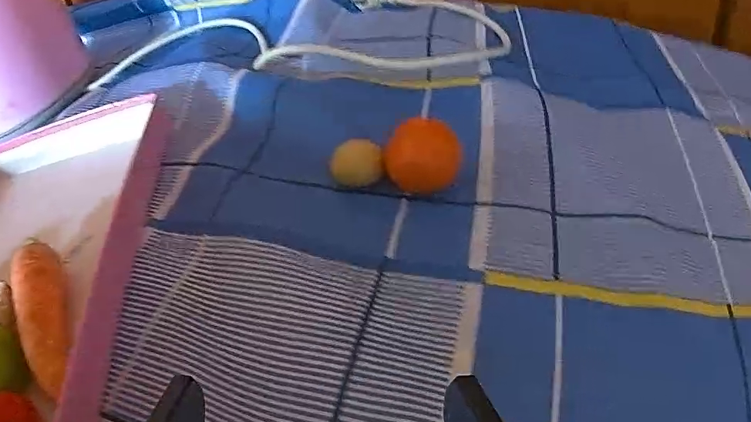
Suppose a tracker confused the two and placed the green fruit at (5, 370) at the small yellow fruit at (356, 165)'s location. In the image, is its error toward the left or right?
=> right
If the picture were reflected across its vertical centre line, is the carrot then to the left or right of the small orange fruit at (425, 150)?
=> right
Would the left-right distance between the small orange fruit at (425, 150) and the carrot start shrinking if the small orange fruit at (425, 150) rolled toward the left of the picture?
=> yes
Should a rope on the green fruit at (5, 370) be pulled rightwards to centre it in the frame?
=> yes
